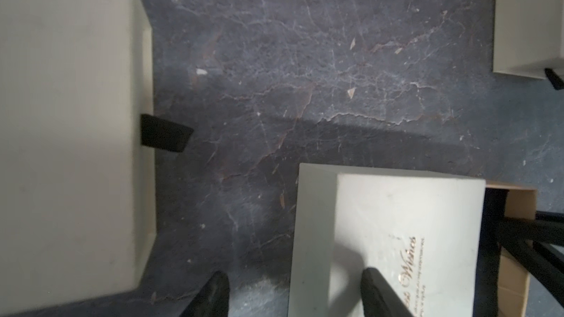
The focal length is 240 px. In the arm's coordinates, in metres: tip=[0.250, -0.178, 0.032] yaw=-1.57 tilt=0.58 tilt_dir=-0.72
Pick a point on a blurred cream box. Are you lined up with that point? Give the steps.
Blurred cream box: pixel (43, 130)
Spot straight below the gripper: (273, 258)
Error right in the picture ≈ -0.067 m
Error up in the picture ≈ 0.057 m
Picture right, in the arm's axes = (cos(yaw), sin(yaw)) = (cos(-1.57), sin(-1.57)) = (0.001, -1.000)
Picture up, in the arm's axes = (-sin(yaw), cos(yaw)) = (1.000, 0.001)
Move = error right × picture right + error up × picture up = -0.067 × (0.001, -1.000) + 0.057 × (1.000, 0.001) = (0.057, 0.067) m
Target = tip + move = (0.250, -0.178) + (0.057, 0.067) = (0.307, -0.111) m
Distance to move = √(0.057² + 0.067²) = 0.088 m
Lined up (within 0.02 m)? 0.088 ≥ 0.02, so no
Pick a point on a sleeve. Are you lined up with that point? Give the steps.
Sleeve: pixel (408, 220)
Spot straight below the gripper: (273, 258)
Error right in the picture ≈ 0.052 m
Error up in the picture ≈ 0.021 m
Picture right, in the arm's axes = (cos(yaw), sin(yaw)) = (cos(-1.57), sin(-1.57)) = (0.001, -1.000)
Picture up, in the arm's axes = (-sin(yaw), cos(yaw)) = (1.000, 0.001)
Move = error right × picture right + error up × picture up = 0.052 × (0.001, -1.000) + 0.021 × (1.000, 0.001) = (0.021, -0.052) m
Target = tip + move = (0.250, -0.178) + (0.021, -0.052) = (0.271, -0.230) m
Distance to move = √(0.021² + (-0.052)²) = 0.056 m
Lined up (within 0.02 m)? 0.056 ≥ 0.02, so no
